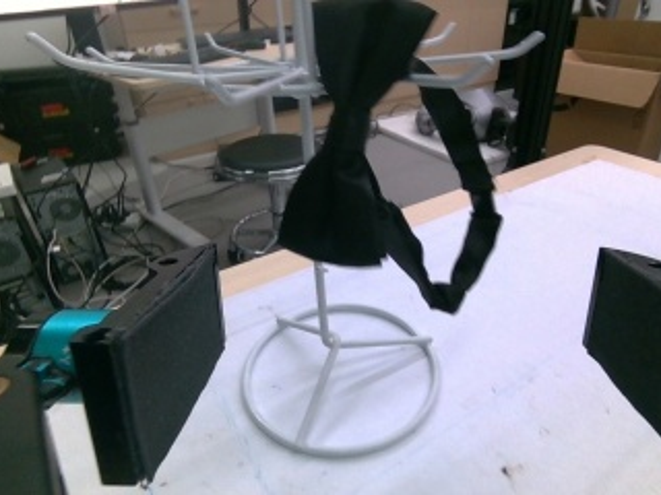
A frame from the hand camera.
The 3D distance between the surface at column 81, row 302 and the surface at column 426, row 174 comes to 5 feet.
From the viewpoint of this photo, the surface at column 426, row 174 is 8 feet away.
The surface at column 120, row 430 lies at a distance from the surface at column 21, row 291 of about 5 feet.
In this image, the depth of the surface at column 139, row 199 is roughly 7 feet.
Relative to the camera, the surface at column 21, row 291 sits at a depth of 4 feet.
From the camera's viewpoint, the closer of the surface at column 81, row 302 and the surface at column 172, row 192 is the surface at column 81, row 302.
